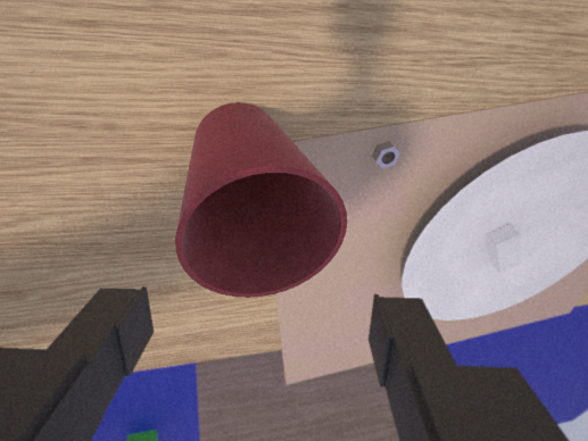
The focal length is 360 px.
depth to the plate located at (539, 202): 349 millimeters
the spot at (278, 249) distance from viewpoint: 207 millimeters
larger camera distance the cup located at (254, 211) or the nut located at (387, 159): The nut
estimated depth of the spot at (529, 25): 239 millimeters
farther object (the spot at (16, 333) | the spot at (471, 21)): The spot at (16, 333)
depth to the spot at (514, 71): 257 millimeters
